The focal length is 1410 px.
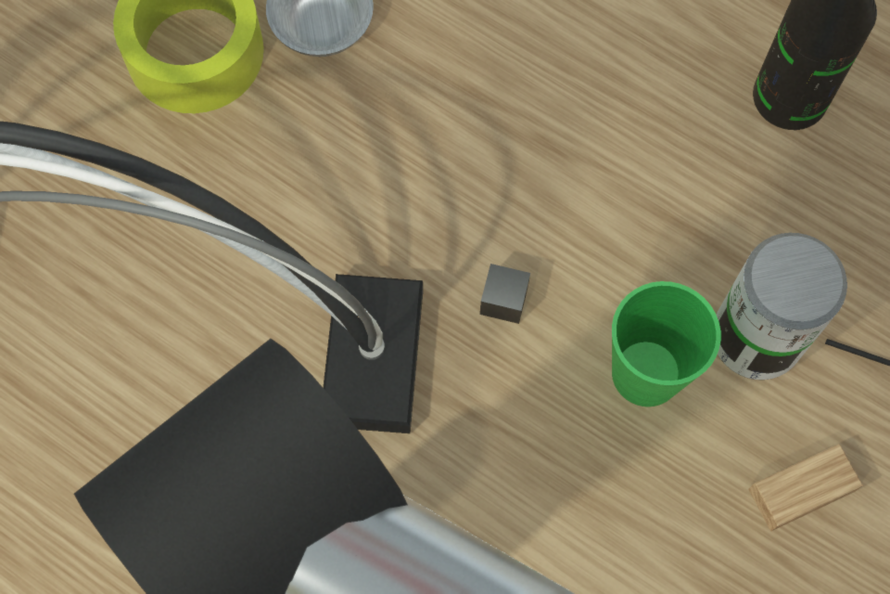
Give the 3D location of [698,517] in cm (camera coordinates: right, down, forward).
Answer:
(17.4, 15.1, 97.1)

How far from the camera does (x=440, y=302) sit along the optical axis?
40.28 inches

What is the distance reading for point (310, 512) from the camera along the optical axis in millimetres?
480

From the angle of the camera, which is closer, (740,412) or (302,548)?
(302,548)

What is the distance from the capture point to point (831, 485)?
95.7cm

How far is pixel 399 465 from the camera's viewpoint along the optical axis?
98.3cm

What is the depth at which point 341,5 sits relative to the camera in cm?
110.0

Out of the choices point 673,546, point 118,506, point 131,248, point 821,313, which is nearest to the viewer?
point 118,506

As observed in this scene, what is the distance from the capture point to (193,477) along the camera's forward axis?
476mm

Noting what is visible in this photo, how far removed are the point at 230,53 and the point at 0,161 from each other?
280 mm

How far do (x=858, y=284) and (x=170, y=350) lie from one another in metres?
0.50

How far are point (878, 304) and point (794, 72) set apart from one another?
17.9cm

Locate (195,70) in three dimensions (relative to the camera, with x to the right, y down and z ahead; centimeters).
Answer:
(-18.2, -16.5, 103.1)

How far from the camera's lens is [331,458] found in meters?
0.48

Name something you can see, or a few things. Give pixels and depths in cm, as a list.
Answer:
- cup (662,342): 100.3 cm

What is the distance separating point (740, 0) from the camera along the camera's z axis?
3.635 ft

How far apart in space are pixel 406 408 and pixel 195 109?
0.29 meters

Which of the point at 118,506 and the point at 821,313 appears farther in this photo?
the point at 821,313
